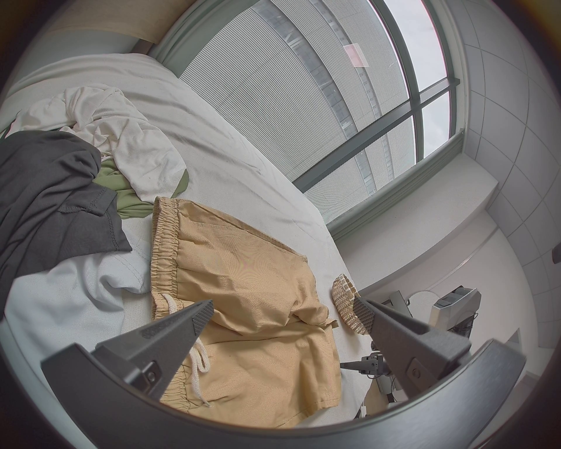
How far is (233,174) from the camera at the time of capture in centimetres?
46.2

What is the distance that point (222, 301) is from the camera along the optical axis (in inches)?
6.12

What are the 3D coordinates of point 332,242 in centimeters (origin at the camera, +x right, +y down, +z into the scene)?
(44.6, 15.3, 122.6)

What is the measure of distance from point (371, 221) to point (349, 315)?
181.8cm

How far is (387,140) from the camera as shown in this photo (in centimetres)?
121.7

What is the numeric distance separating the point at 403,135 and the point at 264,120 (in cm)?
148.3

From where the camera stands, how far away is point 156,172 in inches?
7.82

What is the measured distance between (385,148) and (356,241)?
4.023ft

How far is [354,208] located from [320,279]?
4.794ft

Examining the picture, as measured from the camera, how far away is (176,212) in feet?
0.613

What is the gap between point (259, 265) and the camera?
0.306 m

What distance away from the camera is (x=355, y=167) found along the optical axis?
54.93 inches

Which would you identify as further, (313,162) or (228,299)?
(313,162)

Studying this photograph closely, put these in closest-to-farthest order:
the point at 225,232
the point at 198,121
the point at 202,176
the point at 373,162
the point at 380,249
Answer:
the point at 225,232 < the point at 202,176 < the point at 198,121 < the point at 373,162 < the point at 380,249

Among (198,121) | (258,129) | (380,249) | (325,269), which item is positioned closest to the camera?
(198,121)

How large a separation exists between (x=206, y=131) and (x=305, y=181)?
43.24 inches

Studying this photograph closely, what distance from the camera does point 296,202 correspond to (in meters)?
0.976

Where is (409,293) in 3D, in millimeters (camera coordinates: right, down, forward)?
(1925, 1018, 1689)

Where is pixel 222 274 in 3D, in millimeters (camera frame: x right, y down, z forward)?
(-68, 59, 168)

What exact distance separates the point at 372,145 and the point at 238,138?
1.271 meters

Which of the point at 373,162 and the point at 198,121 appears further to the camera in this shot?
the point at 373,162

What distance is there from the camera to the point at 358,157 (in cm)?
131.3

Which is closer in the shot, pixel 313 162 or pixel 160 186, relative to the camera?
pixel 160 186
